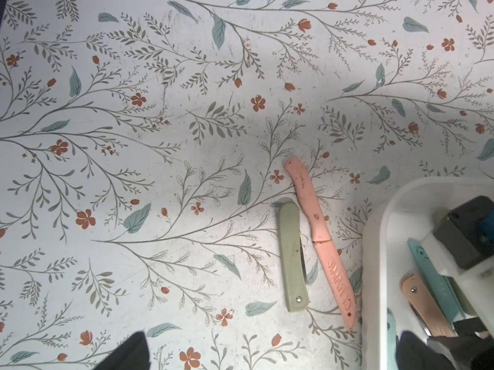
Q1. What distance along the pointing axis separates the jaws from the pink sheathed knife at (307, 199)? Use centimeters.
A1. Along the gripper's pointing direction, the pink sheathed knife at (307, 199) lies ahead of the fingertips by 16.8 cm.

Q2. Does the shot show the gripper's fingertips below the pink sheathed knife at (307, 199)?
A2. Yes.

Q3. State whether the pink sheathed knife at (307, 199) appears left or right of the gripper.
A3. Relative to my fingers, the pink sheathed knife at (307, 199) is on my right.

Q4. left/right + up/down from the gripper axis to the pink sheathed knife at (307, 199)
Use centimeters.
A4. To line the gripper up with the pink sheathed knife at (307, 199) in its own frame, it should move 3.8 cm to the right and 2.9 cm down.

